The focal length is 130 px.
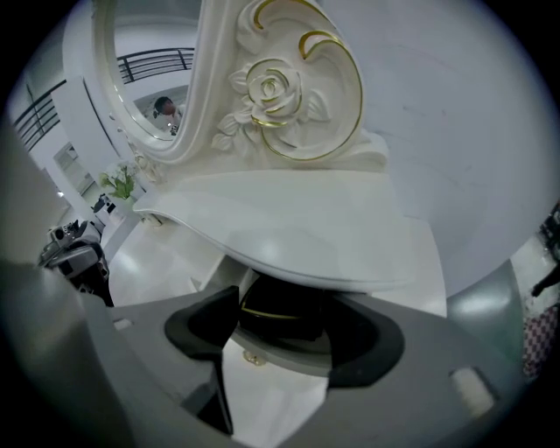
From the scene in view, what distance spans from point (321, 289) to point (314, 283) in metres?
0.01

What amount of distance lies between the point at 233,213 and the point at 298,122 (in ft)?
0.41

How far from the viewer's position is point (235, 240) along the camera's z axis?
0.12 meters

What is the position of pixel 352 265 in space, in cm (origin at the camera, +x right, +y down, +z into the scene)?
(4.6, 2.8, 7.9)

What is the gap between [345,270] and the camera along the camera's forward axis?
3.05 inches

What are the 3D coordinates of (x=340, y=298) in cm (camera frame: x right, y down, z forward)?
(3.8, 4.9, 7.3)

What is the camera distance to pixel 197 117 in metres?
0.14

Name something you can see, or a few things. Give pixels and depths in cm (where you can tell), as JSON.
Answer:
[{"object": "dark gold-trimmed case", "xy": [281, 319]}, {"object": "shelf", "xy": [305, 235], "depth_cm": 10.3}]

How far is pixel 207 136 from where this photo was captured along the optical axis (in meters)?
0.17

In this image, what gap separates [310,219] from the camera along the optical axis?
0.373ft

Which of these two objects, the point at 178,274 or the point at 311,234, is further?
the point at 178,274

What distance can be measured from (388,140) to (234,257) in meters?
0.22

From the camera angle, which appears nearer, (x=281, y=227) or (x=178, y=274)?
(x=281, y=227)

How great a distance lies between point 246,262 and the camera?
0.10m

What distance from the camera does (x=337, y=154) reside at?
0.14 m

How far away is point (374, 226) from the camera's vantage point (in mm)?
94

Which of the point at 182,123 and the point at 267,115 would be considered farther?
the point at 182,123

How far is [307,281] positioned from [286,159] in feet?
0.50
